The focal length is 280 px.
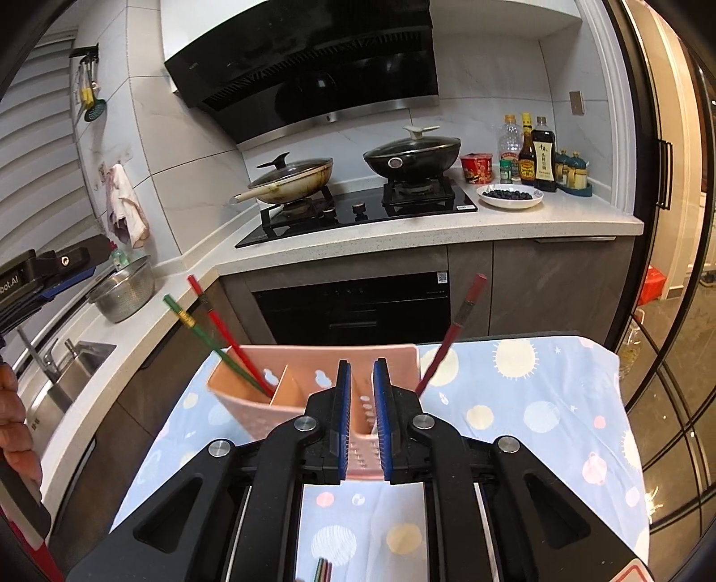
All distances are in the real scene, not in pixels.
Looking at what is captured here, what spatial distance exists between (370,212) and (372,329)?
0.355 metres

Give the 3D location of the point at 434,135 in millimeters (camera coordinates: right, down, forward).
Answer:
(306, -678, 963)

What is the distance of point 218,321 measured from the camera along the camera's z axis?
0.240 metres

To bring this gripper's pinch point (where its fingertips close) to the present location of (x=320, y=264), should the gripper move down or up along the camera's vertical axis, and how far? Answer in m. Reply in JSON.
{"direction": "up", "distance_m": 0.134}

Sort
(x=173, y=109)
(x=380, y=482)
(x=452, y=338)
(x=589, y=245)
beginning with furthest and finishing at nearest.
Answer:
1. (x=173, y=109)
2. (x=589, y=245)
3. (x=380, y=482)
4. (x=452, y=338)

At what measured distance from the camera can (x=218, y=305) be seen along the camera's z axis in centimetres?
80.2

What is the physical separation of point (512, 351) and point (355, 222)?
0.547 metres

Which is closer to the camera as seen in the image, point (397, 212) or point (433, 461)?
point (433, 461)

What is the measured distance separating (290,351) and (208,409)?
0.828 ft

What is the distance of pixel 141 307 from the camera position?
659mm

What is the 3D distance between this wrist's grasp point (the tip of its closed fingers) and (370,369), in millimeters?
108

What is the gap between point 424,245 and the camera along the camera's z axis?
2.115 ft

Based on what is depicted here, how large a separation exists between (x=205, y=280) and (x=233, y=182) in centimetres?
58.3

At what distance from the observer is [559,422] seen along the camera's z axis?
24.4cm

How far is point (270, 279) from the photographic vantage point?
0.786 meters

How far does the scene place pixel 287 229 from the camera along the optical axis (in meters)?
0.854

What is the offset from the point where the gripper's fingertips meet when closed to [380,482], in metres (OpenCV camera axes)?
(0.021, 0.157, 0.121)

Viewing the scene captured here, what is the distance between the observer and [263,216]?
0.919m

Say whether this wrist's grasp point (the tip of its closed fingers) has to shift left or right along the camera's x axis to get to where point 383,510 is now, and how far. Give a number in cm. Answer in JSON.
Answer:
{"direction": "right", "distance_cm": 2.3}

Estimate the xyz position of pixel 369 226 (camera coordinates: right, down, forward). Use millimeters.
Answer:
(26, -197, 719)

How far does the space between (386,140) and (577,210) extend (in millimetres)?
782

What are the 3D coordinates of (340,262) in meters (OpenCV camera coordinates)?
(-0.050, -0.100, 0.721)

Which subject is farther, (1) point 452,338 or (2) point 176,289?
(2) point 176,289

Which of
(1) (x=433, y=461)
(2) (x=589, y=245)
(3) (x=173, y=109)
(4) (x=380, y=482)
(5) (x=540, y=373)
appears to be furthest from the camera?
(3) (x=173, y=109)

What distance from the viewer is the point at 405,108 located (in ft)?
2.915

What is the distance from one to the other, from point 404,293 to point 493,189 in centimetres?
43.7

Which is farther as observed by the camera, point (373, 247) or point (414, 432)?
point (373, 247)
